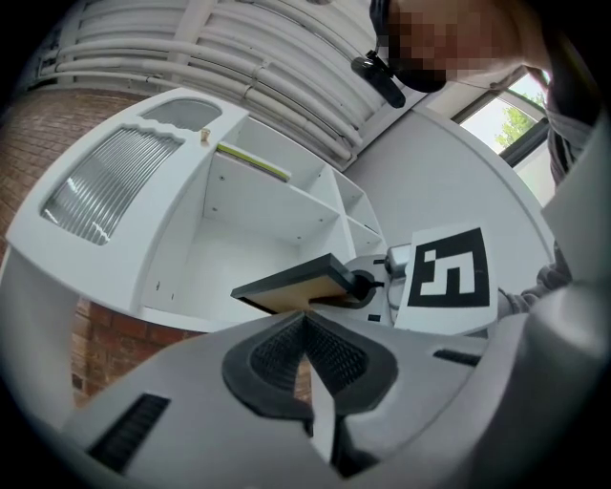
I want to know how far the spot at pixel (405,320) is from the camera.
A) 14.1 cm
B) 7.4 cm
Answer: B) 7.4 cm
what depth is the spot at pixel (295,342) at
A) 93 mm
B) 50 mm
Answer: A) 93 mm
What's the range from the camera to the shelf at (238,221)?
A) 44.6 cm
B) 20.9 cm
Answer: A) 44.6 cm
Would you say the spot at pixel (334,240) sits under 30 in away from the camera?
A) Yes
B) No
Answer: A) Yes
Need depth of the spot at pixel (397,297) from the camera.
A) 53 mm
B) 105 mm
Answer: B) 105 mm
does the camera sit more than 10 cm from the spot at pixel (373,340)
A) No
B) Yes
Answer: A) No
